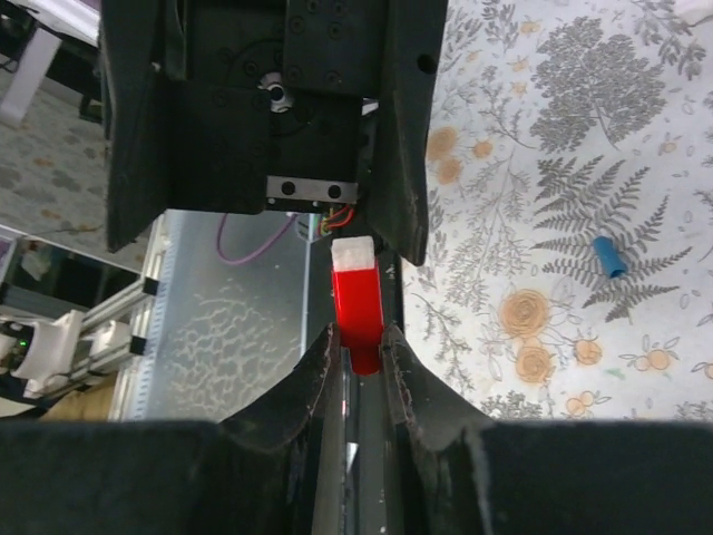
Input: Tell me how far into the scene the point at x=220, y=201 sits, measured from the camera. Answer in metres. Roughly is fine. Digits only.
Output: 0.20
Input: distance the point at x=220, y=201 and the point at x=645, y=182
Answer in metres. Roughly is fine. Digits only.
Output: 0.31
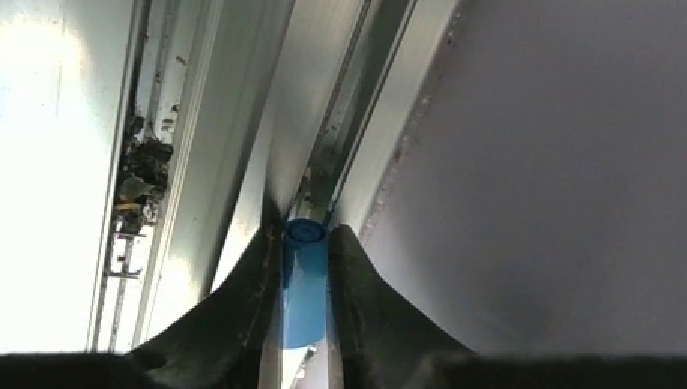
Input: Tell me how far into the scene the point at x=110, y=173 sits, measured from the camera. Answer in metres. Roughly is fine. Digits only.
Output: 0.10
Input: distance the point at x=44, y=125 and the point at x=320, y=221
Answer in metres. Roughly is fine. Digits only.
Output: 0.07
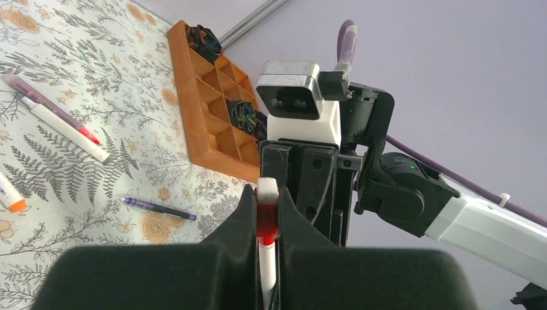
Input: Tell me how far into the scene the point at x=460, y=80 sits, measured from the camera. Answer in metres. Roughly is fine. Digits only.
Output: 0.61
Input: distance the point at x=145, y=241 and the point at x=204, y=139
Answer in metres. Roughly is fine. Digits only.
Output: 0.20
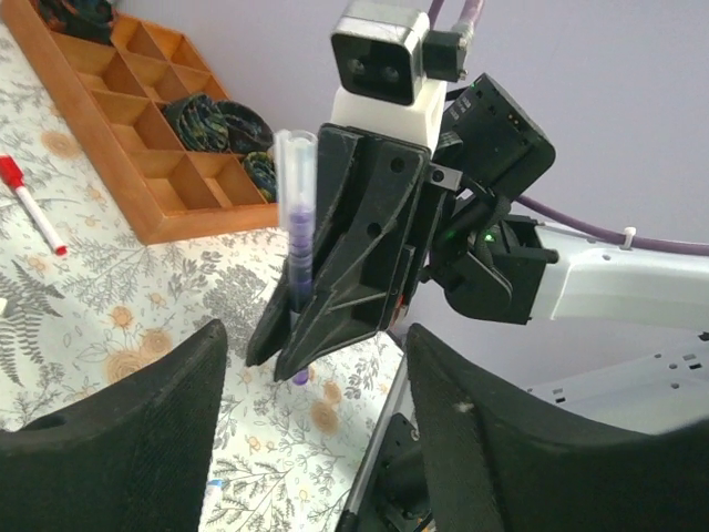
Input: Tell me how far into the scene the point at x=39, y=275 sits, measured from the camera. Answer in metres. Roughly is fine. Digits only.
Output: 0.38
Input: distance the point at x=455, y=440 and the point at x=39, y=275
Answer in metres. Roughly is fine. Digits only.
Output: 0.40
